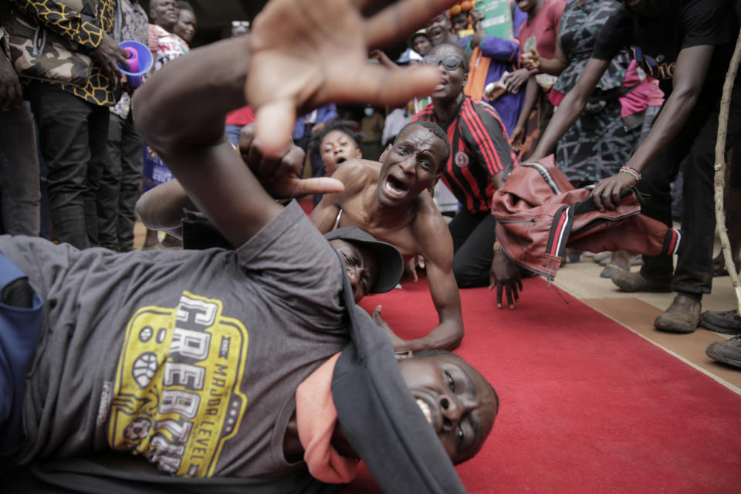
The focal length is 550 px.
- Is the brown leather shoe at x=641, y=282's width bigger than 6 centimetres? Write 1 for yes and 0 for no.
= 1
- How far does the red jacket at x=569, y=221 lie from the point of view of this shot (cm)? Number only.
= 186
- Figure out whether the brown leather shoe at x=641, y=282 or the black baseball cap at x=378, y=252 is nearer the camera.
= black baseball cap
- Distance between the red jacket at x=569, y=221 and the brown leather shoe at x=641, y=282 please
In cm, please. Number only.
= 86
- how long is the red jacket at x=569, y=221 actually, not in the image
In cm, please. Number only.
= 66
